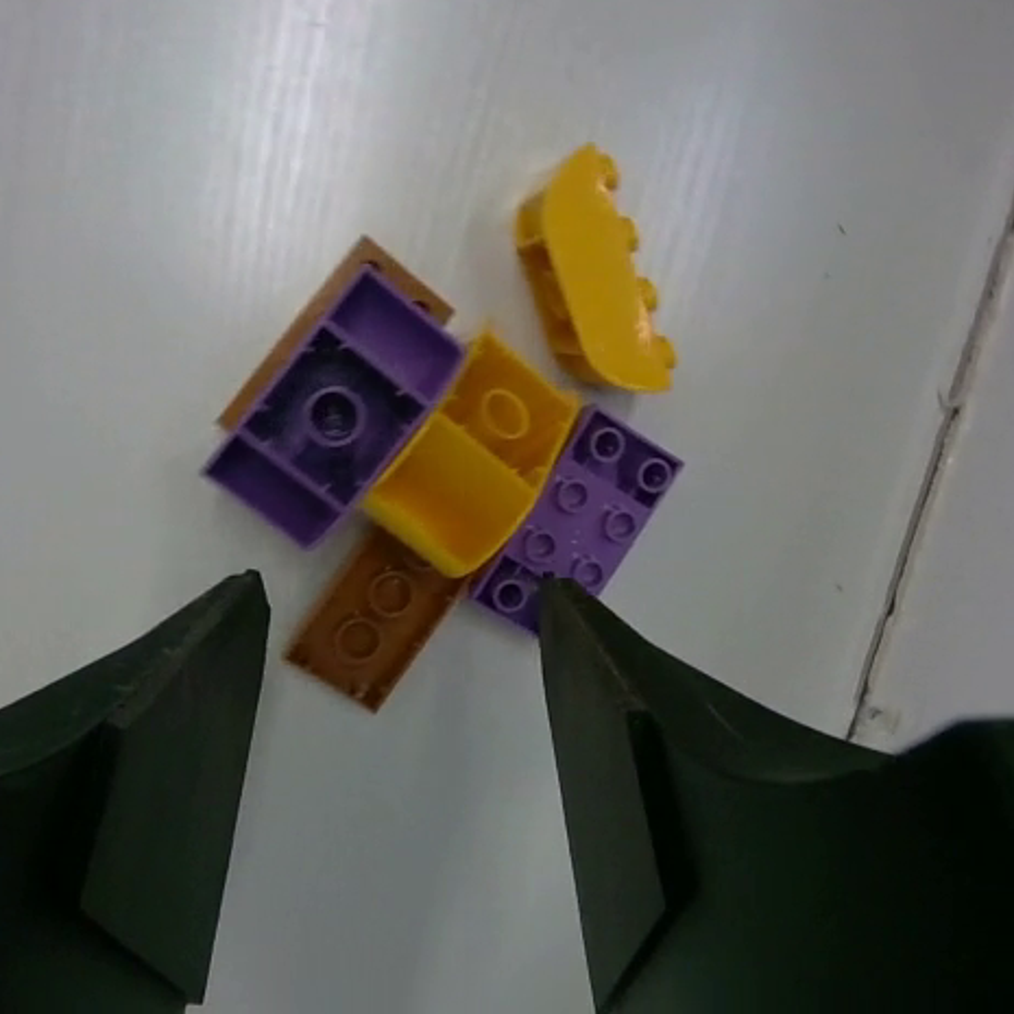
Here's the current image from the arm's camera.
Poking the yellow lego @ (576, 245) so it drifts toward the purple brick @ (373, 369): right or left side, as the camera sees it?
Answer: right
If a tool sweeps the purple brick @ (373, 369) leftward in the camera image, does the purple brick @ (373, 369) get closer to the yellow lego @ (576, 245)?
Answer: no
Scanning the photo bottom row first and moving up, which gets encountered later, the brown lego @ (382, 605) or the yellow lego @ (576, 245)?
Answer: the yellow lego
